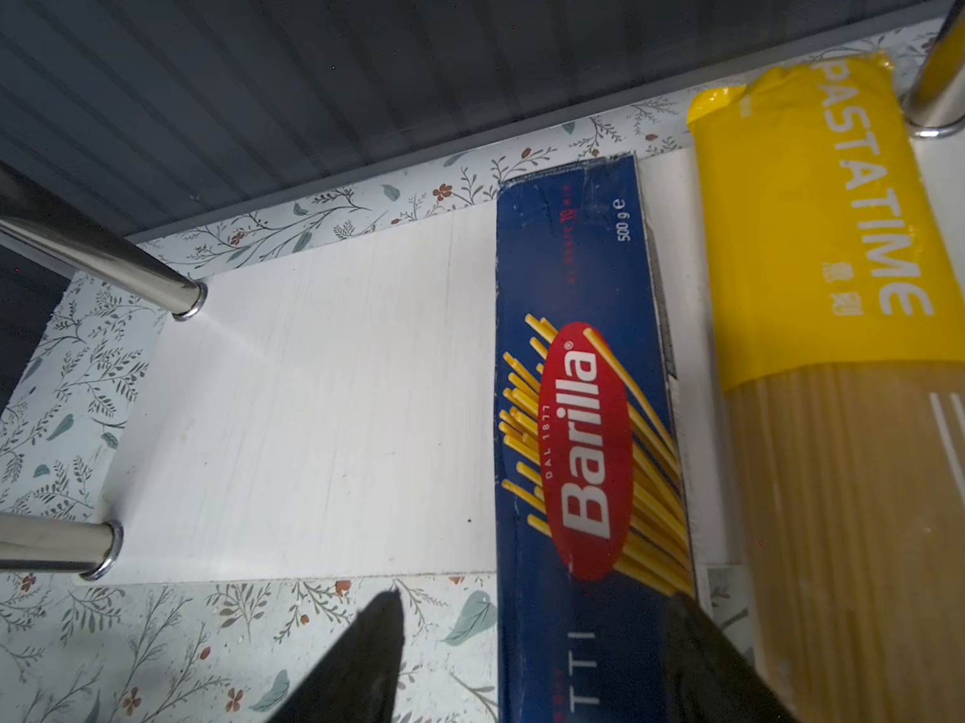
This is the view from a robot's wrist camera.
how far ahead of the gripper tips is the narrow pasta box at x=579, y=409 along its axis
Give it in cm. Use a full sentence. The approach depth from the fingertips to the narrow pasta box at x=579, y=409 is about 6.7 cm.
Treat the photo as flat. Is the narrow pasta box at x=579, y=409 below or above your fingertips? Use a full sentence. In the photo, the narrow pasta box at x=579, y=409 is above the fingertips.
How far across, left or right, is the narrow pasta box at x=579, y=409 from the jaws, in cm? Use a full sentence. The left/right displacement of the narrow pasta box at x=579, y=409 relative to the tool tip is 1.8 cm to the right.
